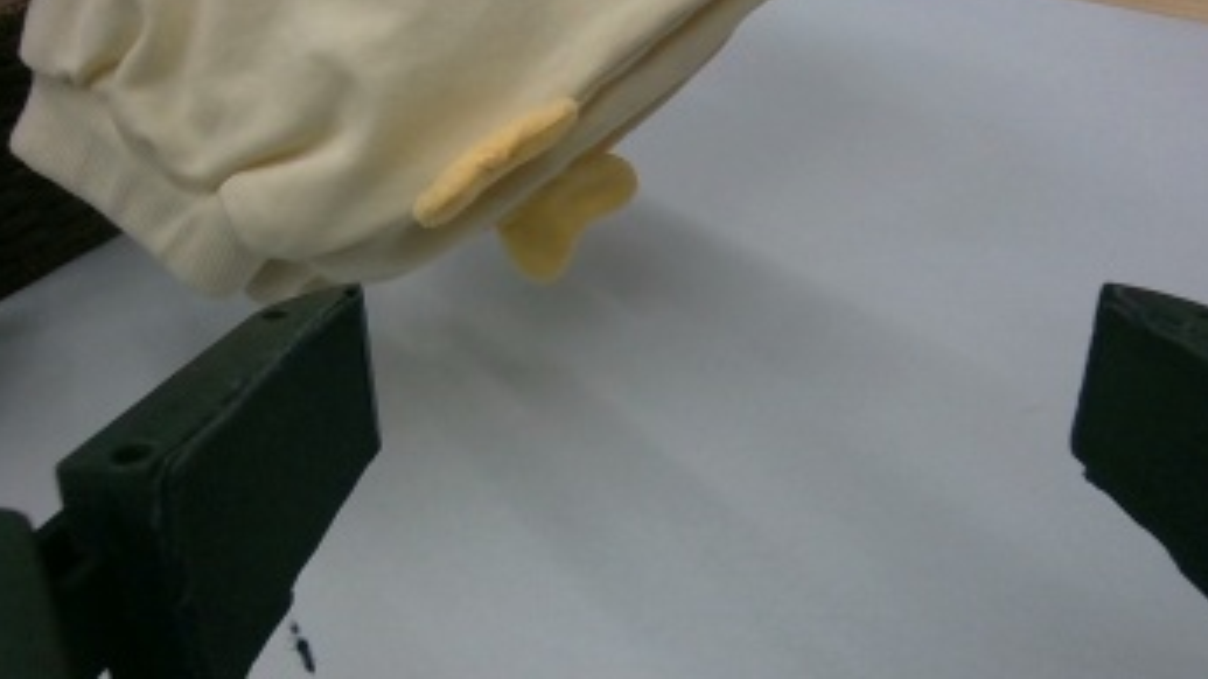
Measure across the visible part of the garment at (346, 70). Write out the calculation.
True span ~ 17.8 cm
Endpoints: (36, 70), (695, 70)
Span in the image = 695 - 36 = 659 px
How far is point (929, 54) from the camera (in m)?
0.358
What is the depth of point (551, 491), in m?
0.228
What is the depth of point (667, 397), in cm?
24.4
